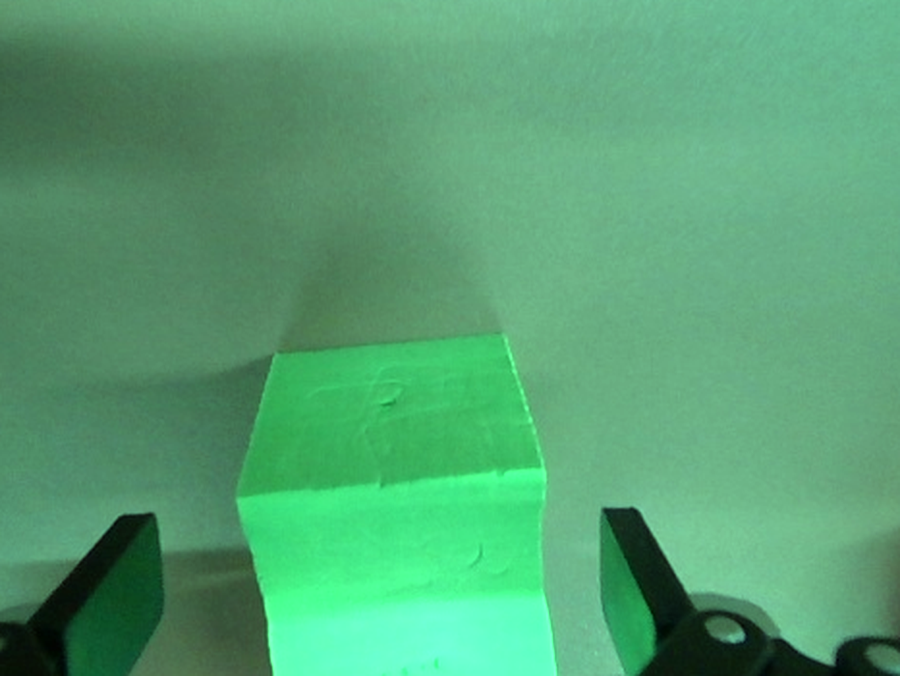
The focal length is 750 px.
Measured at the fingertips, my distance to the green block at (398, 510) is 2.2 centimeters.
